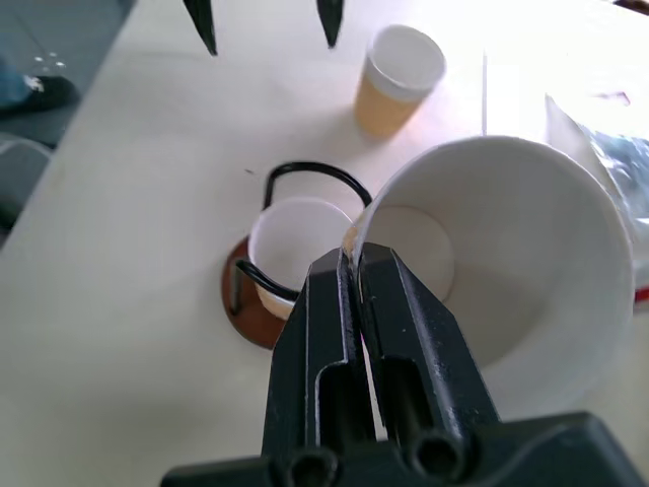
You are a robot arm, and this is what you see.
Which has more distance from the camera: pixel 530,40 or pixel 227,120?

Pixel 530,40 is the more distant one.

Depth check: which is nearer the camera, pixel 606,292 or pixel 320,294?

Pixel 320,294, by the look of it.

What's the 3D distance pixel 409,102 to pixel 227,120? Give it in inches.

Around 6.5 inches, point to point.

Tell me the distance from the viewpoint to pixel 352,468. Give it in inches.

Looks like 2.1 inches.

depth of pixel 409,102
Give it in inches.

13.8 inches from the camera.

